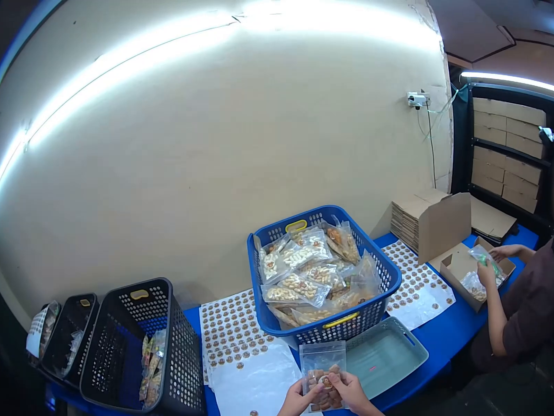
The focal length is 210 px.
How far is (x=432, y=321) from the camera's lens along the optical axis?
22.98 inches

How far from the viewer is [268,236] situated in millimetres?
958

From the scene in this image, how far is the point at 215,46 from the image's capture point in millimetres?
614

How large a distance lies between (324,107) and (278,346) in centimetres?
97.1

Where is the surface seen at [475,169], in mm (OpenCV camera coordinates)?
(1553, -323, 1108)

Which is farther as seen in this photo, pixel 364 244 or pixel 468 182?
pixel 468 182

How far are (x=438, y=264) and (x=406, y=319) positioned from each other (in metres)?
0.389

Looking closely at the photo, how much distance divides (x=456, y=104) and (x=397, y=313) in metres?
1.363

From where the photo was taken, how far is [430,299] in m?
0.683

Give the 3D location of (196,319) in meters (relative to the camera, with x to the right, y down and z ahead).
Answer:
(-0.420, 0.553, 0.915)

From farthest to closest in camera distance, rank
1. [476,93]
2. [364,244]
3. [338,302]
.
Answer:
[476,93] > [364,244] > [338,302]

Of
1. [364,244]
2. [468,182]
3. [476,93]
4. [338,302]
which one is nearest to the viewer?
[338,302]

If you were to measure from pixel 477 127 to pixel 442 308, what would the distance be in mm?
1316

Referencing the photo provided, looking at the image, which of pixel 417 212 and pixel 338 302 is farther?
pixel 417 212

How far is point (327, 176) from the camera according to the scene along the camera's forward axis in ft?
3.007

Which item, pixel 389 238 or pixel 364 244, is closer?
pixel 364 244

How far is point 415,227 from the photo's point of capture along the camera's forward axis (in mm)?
931

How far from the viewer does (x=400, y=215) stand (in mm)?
1036

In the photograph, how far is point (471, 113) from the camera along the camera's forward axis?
92.1 centimetres

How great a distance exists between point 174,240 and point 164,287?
0.823 ft

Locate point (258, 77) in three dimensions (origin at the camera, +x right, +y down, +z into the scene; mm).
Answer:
(-83, -498, 699)

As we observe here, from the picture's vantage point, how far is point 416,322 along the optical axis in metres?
0.603

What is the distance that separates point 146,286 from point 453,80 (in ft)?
6.725
